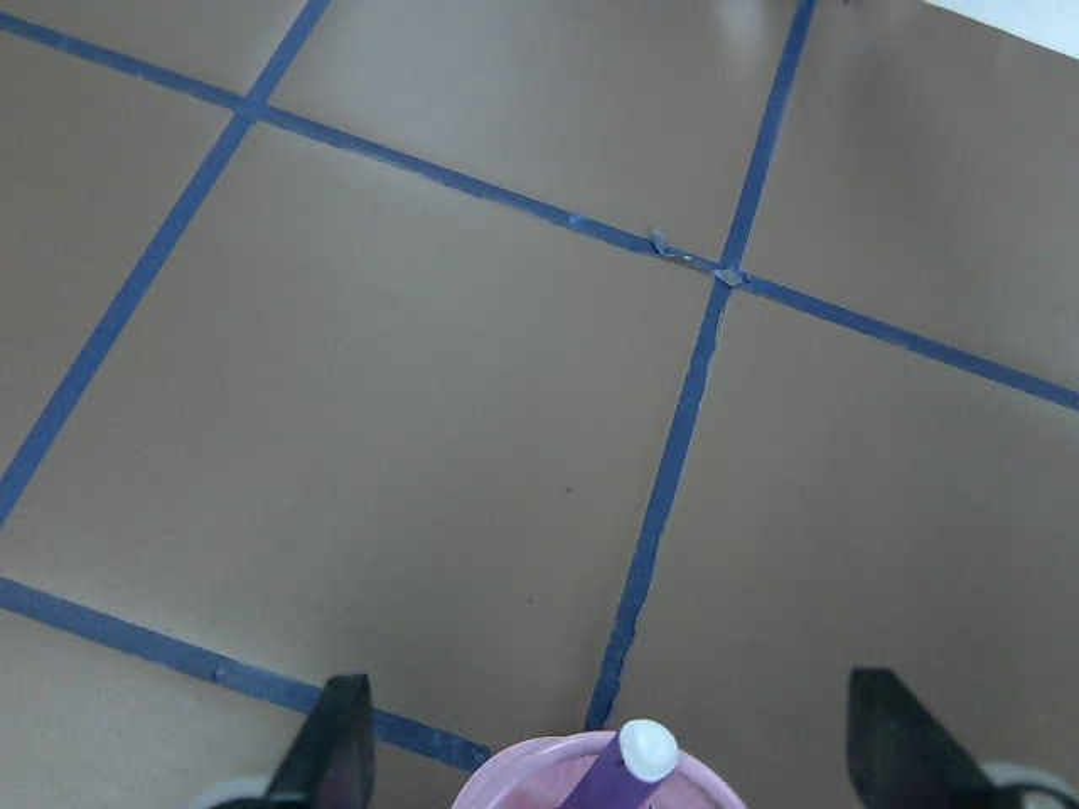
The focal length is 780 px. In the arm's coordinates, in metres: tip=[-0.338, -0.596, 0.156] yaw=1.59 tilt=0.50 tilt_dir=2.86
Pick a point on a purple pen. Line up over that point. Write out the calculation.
Purple pen: pixel (631, 767)
Where the gripper would land: (521, 695)
Error right in the image ≈ 0.015 m
Error up in the image ≈ -0.018 m
Image right, in the arm's axes = (cos(yaw), sin(yaw)) = (cos(1.59), sin(1.59)) = (-0.019, 1.000)
Image up, in the arm's axes = (-sin(yaw), cos(yaw)) = (-1.000, -0.019)
Move = error right · image right + error up · image up = 0.015 · (-0.019, 1.000) + (-0.018) · (-1.000, -0.019) = (0.018, 0.015) m
New position = tip + move = (-0.338, -0.596) + (0.018, 0.015) = (-0.320, -0.581) m
Length of the move = √(0.018² + 0.015²) = 0.023 m
Lined up before moving (within 0.02 m)? 0.023 ≥ 0.02, so no
